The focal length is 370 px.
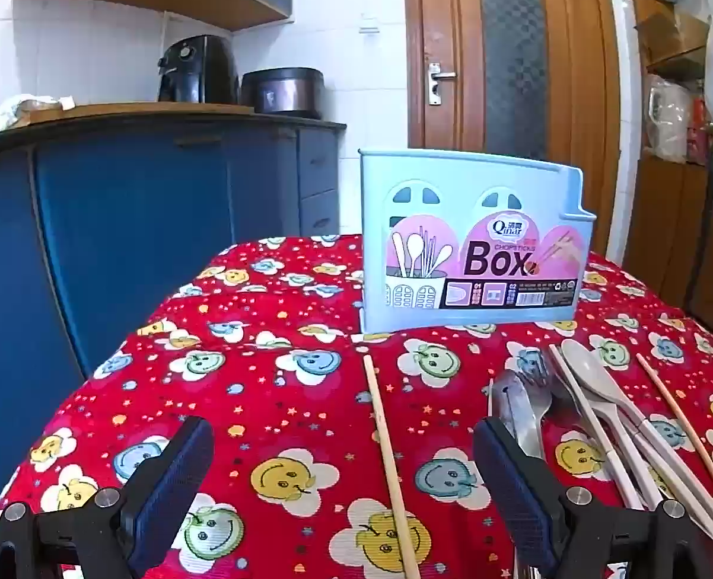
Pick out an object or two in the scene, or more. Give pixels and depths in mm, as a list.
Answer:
- pale blue utensil box (473, 238): 242 mm
- wooden chopstick (398, 514): 124 mm

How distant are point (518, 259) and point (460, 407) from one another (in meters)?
0.121

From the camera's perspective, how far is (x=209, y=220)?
2.406ft

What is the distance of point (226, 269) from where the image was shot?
0.428 metres

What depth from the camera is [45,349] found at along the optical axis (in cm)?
37.5

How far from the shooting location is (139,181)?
1.708ft

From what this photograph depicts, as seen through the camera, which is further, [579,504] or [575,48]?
[575,48]

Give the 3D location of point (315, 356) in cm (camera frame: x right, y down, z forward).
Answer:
(-2.5, 4.1, 22.3)

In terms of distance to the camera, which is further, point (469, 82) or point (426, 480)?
point (469, 82)

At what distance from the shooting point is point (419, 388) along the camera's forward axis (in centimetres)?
20.6

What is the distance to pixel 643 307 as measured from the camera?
0.318 metres

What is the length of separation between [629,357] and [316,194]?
3.918 ft

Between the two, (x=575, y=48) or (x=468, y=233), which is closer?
(x=468, y=233)

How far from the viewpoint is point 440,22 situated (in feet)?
3.731

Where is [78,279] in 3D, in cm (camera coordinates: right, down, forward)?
(-40.8, -2.5, 42.8)

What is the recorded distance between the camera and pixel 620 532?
50 mm

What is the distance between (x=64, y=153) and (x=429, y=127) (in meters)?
1.255

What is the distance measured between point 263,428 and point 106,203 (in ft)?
1.609
